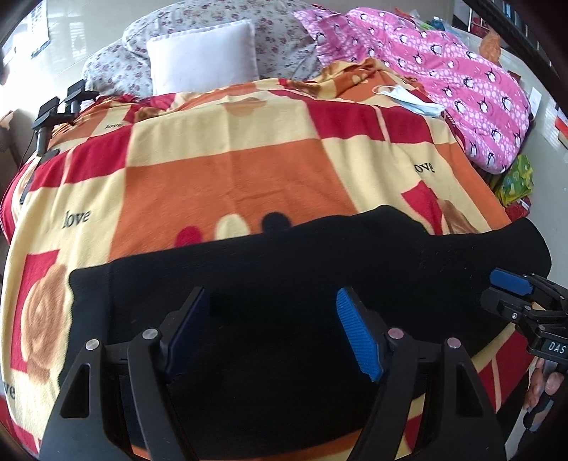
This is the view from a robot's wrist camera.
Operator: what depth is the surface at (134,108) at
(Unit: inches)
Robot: ~20 in
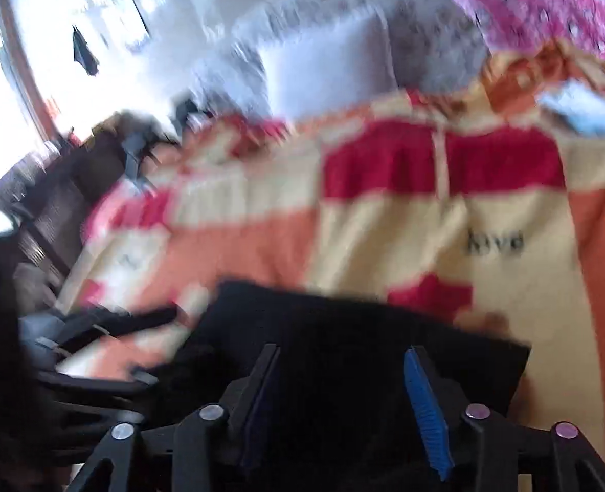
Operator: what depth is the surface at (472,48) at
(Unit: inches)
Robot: ~26 in
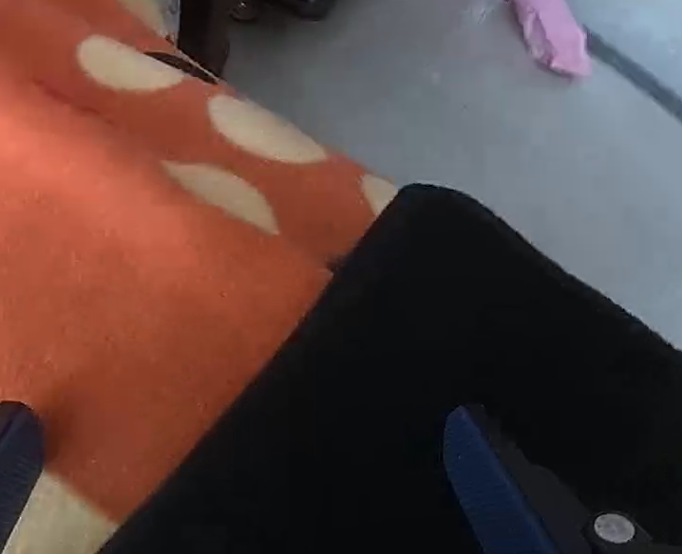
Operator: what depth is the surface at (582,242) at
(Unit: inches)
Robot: ~41 in
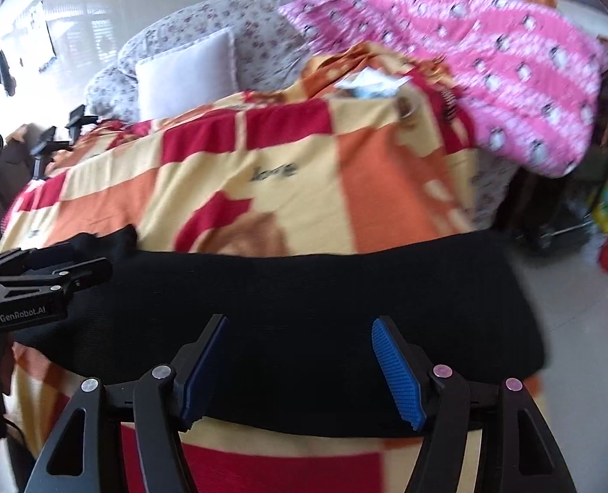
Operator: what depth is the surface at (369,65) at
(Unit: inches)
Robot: ~22 in
